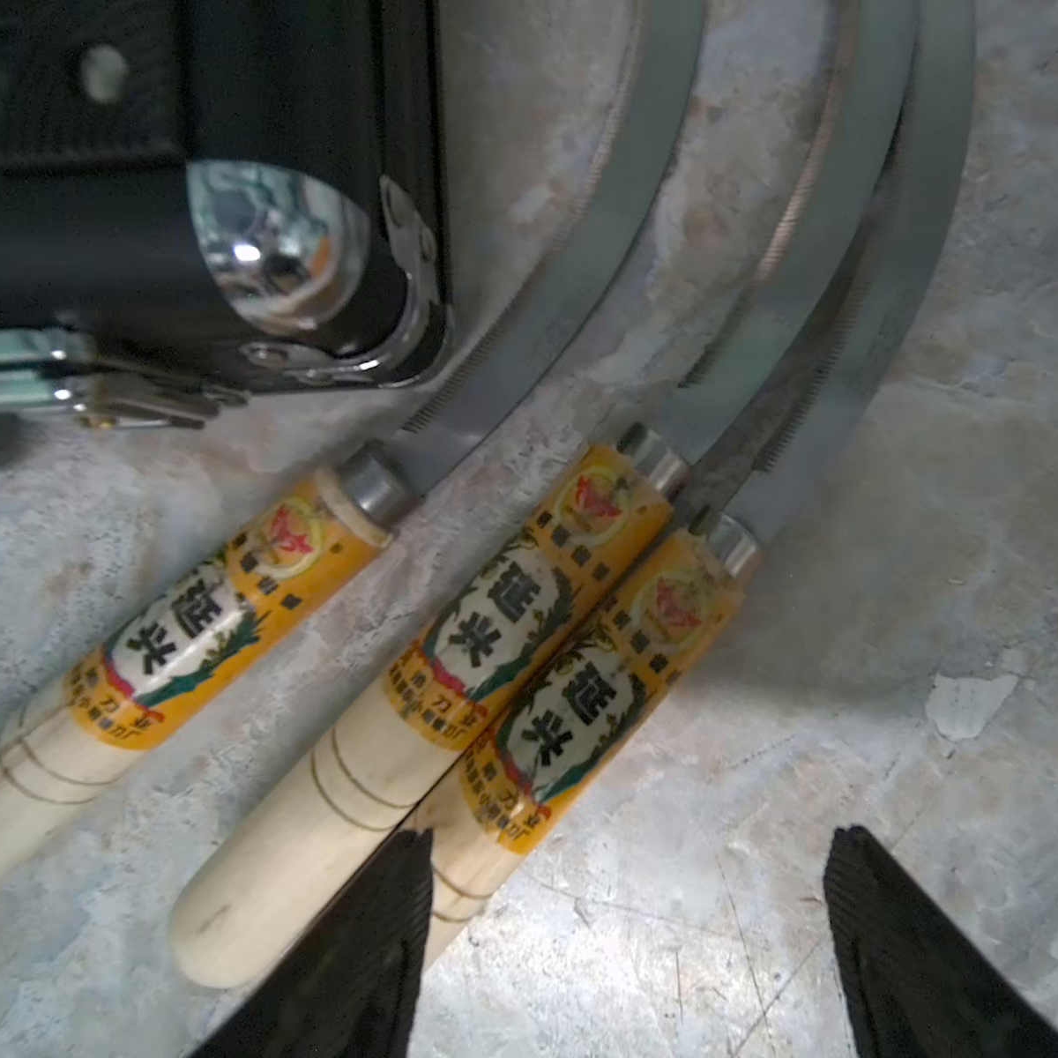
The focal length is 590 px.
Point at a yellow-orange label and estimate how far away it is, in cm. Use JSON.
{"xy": [197, 641], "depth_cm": 11.9}
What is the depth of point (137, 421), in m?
0.10
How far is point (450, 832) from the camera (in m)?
0.12
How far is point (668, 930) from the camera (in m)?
0.14
